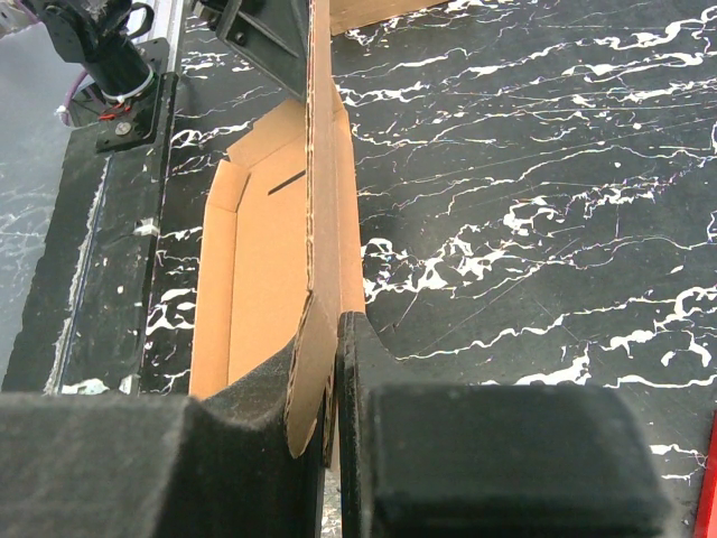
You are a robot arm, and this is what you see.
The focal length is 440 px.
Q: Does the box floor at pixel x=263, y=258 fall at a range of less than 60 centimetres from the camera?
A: Yes.
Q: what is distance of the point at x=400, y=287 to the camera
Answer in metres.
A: Close to 0.343 metres.
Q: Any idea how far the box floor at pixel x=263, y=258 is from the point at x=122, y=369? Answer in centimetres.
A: That's roughly 14.7 centimetres.
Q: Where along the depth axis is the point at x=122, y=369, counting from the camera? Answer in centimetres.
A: Close to 35.5 centimetres.
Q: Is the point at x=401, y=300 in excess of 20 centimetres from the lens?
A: Yes.
